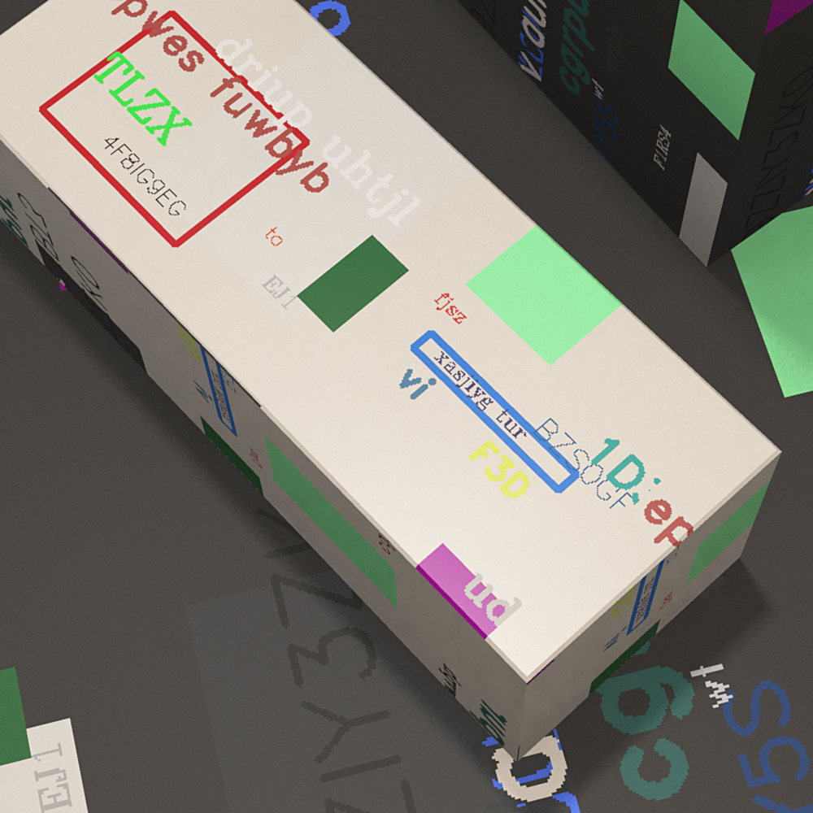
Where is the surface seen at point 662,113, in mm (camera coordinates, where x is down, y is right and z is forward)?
(-69, 60, 474)

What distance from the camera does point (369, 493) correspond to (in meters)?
0.41

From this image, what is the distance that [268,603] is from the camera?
472mm

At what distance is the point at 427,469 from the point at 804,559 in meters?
0.11

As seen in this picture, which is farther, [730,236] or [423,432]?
[730,236]

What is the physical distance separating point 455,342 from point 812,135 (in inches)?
4.49

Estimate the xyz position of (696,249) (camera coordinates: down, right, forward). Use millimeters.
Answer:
(-39, 73, 503)

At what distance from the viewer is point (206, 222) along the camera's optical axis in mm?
438

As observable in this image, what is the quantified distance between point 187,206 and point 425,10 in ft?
0.42

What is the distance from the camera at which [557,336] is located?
0.42 meters

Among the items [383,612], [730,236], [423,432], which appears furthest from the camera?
[730,236]

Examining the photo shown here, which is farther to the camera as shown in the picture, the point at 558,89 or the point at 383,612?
the point at 558,89

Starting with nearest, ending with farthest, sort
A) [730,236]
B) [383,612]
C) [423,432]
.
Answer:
[423,432]
[383,612]
[730,236]

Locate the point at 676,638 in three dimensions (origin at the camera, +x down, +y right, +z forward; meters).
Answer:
(0.054, 0.063, 0.466)

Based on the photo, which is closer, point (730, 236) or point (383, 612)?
point (383, 612)

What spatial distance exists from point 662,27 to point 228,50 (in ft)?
0.32

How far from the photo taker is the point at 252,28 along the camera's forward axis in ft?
1.50

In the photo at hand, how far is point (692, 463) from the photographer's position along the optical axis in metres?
0.41

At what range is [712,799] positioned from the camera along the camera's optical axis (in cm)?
45.1

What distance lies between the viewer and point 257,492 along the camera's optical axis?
1.585 ft

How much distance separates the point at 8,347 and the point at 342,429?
12.1cm

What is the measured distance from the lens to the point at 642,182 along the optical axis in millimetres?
507

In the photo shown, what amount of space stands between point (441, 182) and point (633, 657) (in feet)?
0.39
